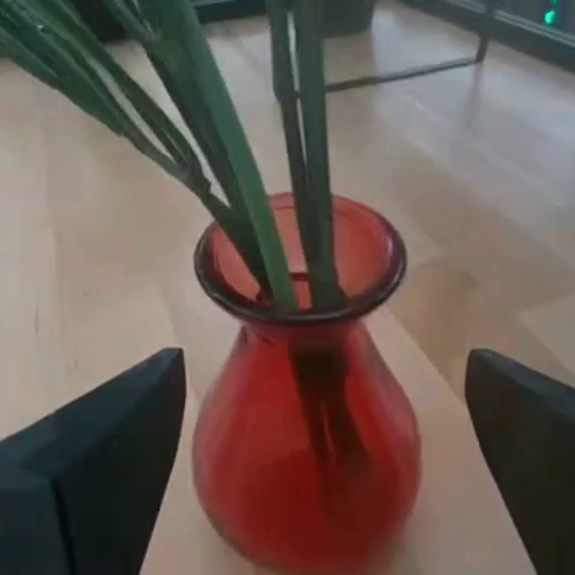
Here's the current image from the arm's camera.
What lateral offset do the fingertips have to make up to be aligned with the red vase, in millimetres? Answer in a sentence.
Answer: To be in line with the red vase, the fingertips should slide 5 mm to the left.
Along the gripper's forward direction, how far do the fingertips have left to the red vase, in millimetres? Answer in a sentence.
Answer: The fingertips would draw even with the red vase after a forward move of 9 mm.
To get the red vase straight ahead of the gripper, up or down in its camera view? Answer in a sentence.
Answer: From the wrist cam's viewpoint, getting the tool on the red vase means going down.
